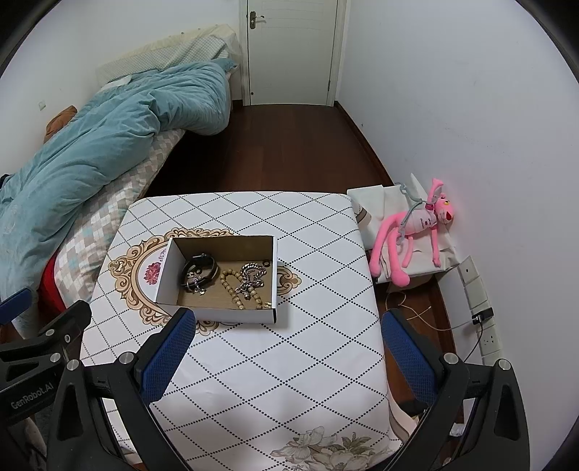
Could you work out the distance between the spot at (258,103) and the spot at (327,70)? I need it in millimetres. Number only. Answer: 772
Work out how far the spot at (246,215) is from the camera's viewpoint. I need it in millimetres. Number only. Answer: 463
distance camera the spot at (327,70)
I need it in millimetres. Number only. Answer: 1635
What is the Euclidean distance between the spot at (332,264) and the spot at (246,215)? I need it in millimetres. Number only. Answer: 204
